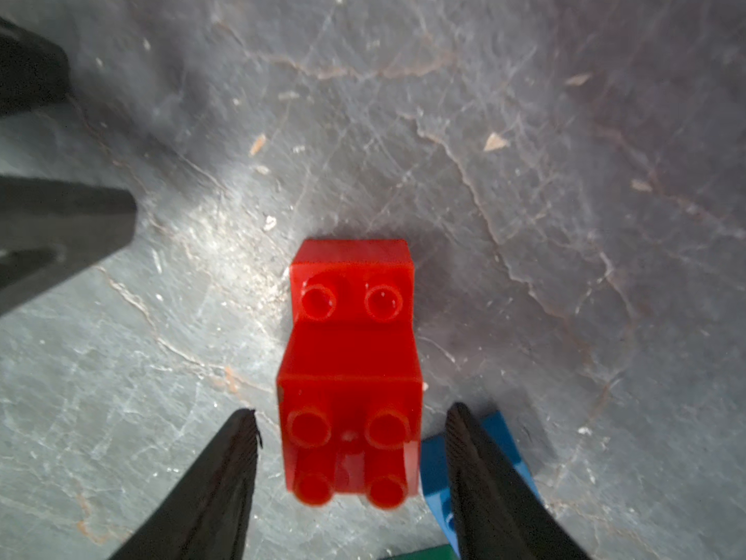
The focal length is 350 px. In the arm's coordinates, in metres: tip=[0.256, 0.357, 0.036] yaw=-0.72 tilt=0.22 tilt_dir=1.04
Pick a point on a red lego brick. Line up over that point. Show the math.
Red lego brick: pixel (349, 372)
Spot straight below the gripper: (349, 438)
Gap right in the picture: about 0.000 m
Gap up in the picture: about 0.023 m
Picture right, in the arm's axes = (cos(yaw), sin(yaw)) = (cos(-0.72), sin(-0.72)) = (0.752, -0.659)
Picture up, in the arm's axes = (-sin(yaw), cos(yaw)) = (0.659, 0.752)
Move = gap right * picture right + gap up * picture up = 0.000 * (0.752, -0.659) + 0.023 * (0.659, 0.752) = (0.015, 0.017) m
Goal = tip + move = (0.256, 0.357) + (0.015, 0.017) = (0.271, 0.374) m
Distance to move = sqrt(0.015^2 + 0.017^2) = 0.023 m
Already lined up (within 0.02 m)? 0.023 >= 0.02, so no
